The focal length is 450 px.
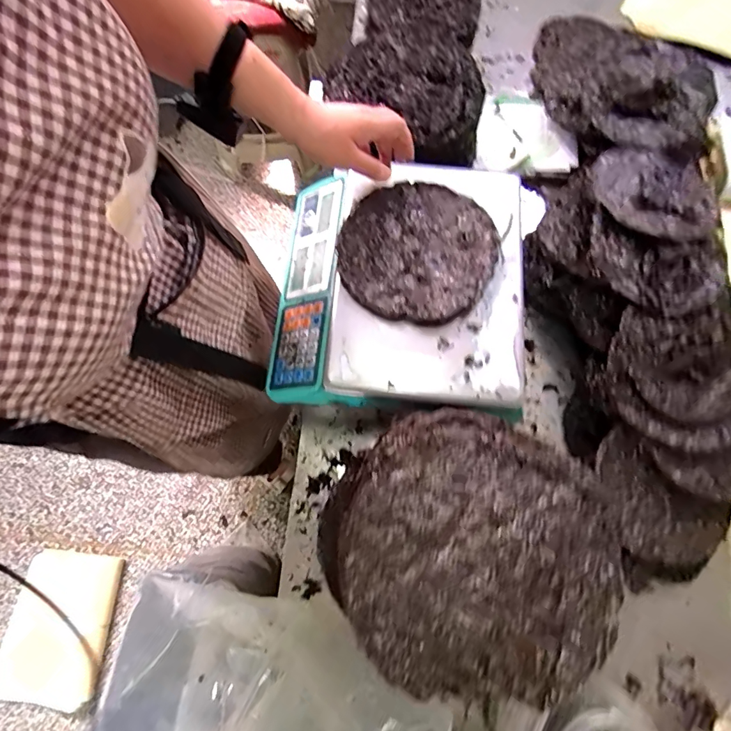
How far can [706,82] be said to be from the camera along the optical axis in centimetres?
68.4

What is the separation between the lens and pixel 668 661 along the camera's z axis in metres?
0.59

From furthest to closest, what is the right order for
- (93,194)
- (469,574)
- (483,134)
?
(483,134)
(469,574)
(93,194)

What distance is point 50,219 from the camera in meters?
0.22

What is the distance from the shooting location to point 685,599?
2.016 feet

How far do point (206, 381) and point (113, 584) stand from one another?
38.59 inches

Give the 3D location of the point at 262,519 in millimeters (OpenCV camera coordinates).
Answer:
(-286, 428, 1236)

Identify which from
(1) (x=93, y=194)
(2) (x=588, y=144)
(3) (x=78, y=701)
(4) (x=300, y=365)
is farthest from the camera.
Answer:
(3) (x=78, y=701)

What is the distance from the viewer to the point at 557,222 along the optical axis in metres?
0.71

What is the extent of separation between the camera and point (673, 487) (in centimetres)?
60.5

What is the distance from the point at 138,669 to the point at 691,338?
0.88m

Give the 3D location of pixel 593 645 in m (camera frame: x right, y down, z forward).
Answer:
(0.156, 0.191, 0.304)

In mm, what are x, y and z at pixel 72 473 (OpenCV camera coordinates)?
(-828, 304, 1260)

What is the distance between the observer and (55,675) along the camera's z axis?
1126 millimetres

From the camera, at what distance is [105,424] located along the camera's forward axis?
1.415 ft

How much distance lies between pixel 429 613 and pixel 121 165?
13.57 inches

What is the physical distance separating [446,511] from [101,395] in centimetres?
31.3

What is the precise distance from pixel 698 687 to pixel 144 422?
76.2cm

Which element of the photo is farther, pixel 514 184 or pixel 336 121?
pixel 514 184

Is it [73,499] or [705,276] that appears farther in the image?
[73,499]

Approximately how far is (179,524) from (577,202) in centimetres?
122.1

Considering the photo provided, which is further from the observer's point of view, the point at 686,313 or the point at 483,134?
the point at 483,134

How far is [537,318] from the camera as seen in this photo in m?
0.72
